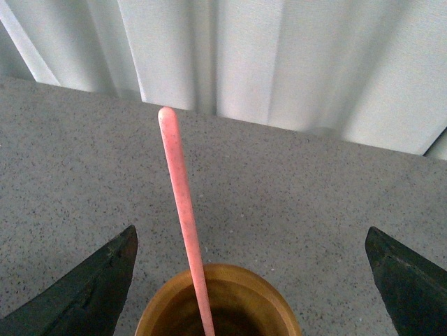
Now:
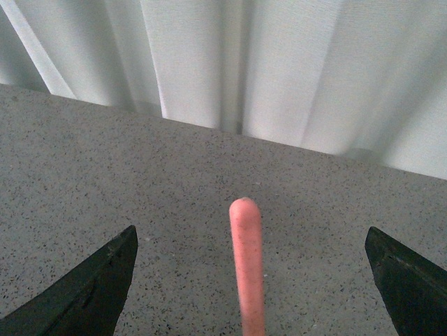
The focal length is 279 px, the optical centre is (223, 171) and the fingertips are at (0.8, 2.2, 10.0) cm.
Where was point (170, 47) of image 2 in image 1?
[145, 34]
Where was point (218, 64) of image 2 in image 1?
[189, 49]
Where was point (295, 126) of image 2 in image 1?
[260, 105]
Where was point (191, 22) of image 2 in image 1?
[161, 10]
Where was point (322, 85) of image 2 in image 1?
[279, 65]
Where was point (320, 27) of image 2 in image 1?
[271, 12]
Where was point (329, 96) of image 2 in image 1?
[286, 75]
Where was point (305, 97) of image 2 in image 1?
[266, 77]
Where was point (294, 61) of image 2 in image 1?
[253, 44]
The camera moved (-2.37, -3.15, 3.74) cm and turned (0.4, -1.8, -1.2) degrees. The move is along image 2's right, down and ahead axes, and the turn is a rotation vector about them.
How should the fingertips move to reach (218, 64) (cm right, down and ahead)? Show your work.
Match in image 1: (189, 49)
Lens distortion: small
Corrected for the turn = (189, 49) rotated by (-0.4, 1.8, 1.2) degrees = (200, 51)
Disparity in x = 200 - 218 = -18 px
Pixels from centre = 200 - 223 = -23 px
Depth = (focal length · move right - pixels from centre · move ahead) / disparity = (279 · (-2.37) - (-23) · 3.74) / (-18) = (-661.23 - (-86.02)) / (-18) = -575.21 / (-18) = 32.0 cm
Right of the camera = (x - centre x) · depth / focal length = (218 - 223) · 32.0 / 279 = -0.6 cm
Down from the camera = (y - centre y) · depth / focal length = (64 - 171) · 32.0 / 279 = -12.3 cm
From the fingertips = (right, down, depth) - fingertips = (-0.6, -12.3, 32.0) - (0.8, 2.2, 10.0) = (-1.4, -14.5, 22.0) cm
Between the fingers? no
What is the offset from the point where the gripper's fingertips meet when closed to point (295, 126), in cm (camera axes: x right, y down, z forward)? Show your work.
Match in image 1: (260, 105)
Lens distortion: small
Corrected for the turn = (260, 105) rotated by (-0.4, 1.8, 1.2) degrees = (270, 108)
Disparity in x = 270 - 295 = -25 px
Pixels from centre = 270 - 223 = 47 px
Depth = (focal length · move right - pixels from centre · move ahead) / disparity = (279 · (-2.37) - 47 · 3.74) / (-25) = (-661.23 - 175.78) / (-25) = -837.01 / (-25) = 33.5 cm
Right of the camera = (x - centre x) · depth / focal length = (295 - 223) · 33.5 / 279 = 8.6 cm
Down from the camera = (y - centre y) · depth / focal length = (126 - 171) · 33.5 / 279 = -5.4 cm
From the fingertips = (right, down, depth) - fingertips = (8.6, -5.4, 33.5) - (0.8, 2.2, 10.0) = (7.8, -7.6, 23.5) cm
Between the fingers? no
